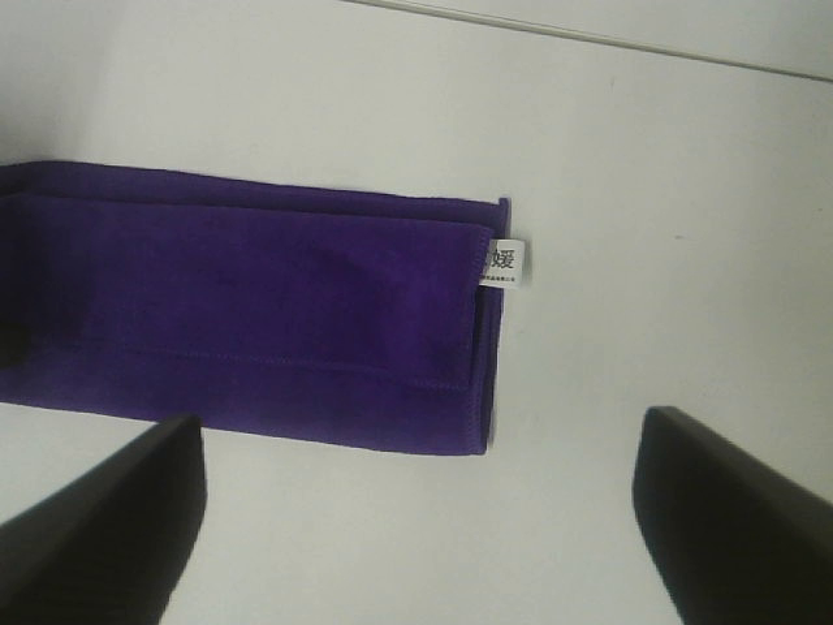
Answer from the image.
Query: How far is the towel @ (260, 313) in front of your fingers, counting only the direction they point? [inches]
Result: 7.9 inches.
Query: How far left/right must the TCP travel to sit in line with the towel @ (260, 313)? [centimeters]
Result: Left 7.4 centimeters.
